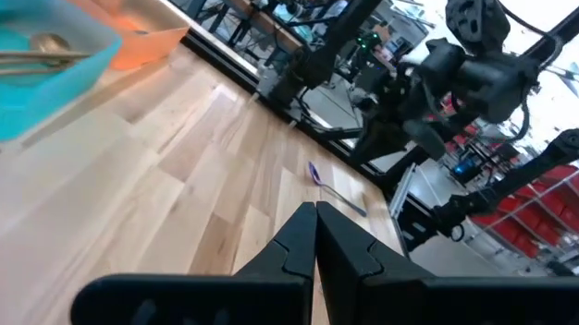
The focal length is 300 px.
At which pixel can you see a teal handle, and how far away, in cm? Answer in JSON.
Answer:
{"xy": [327, 184], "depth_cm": 61.9}

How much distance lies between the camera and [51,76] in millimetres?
336

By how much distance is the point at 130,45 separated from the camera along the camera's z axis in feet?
1.341

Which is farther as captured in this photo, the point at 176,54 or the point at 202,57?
the point at 202,57

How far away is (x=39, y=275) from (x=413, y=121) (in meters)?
0.391

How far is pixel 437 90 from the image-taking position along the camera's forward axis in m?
0.387

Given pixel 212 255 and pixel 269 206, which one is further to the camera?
pixel 269 206

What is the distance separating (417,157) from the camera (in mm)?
759

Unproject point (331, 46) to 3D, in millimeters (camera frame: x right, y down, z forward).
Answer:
(89, -244, 631)

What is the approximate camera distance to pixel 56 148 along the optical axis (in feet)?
0.939

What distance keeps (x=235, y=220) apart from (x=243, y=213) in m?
0.021

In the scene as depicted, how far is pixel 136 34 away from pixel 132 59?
51 millimetres

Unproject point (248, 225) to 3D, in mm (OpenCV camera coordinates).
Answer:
(-52, 81, 381)

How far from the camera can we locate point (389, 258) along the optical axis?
0.211 feet

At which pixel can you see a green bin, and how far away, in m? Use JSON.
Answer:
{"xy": [39, 69], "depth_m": 0.326}

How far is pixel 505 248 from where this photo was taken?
350.6cm

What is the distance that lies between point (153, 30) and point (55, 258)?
47.9 centimetres

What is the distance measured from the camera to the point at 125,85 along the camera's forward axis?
0.422 meters

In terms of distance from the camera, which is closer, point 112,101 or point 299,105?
point 112,101
